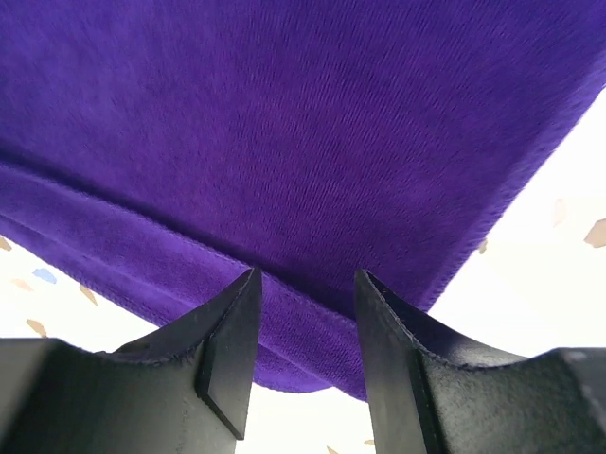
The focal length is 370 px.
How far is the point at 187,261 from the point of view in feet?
0.553

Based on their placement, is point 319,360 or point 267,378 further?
point 267,378

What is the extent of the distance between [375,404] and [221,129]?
10.9 cm

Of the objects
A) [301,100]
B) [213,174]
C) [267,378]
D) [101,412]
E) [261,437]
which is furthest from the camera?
[261,437]

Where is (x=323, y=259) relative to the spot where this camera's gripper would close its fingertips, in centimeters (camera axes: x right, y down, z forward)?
(0.7, -0.7, 0.9)

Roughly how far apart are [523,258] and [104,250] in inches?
7.19

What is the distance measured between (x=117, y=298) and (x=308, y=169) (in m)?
0.133

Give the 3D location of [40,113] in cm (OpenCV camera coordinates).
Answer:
(-11.7, -5.1, 15.9)

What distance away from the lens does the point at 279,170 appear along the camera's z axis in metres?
0.144

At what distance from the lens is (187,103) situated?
5.56 inches

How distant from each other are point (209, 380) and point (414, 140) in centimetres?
9.8

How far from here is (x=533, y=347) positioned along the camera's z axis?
6.36 inches

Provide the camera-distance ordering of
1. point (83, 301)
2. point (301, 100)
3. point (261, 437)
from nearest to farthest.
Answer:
point (301, 100)
point (83, 301)
point (261, 437)

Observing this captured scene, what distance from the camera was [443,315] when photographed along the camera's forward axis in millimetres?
165

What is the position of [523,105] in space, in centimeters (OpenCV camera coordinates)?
(6.6, -3.9, 11.4)

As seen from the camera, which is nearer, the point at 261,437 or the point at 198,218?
the point at 198,218

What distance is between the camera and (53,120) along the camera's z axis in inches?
6.24

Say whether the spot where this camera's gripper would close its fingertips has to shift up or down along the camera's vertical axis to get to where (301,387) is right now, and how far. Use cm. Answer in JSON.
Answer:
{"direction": "down", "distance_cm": 6.1}

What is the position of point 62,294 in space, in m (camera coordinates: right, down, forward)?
(-0.154, 0.038, 0.228)

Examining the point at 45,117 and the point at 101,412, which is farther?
the point at 45,117

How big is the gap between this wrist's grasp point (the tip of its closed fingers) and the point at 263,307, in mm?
30

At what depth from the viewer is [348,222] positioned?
148mm

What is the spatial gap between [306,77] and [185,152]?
0.193 feet

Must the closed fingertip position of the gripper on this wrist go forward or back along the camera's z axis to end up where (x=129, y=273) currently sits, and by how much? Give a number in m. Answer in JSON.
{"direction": "forward", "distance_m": 0.028}

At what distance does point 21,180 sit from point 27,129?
2.4 centimetres

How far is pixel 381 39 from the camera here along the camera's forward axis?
11.5 centimetres

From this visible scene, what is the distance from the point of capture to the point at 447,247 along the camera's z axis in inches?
5.63
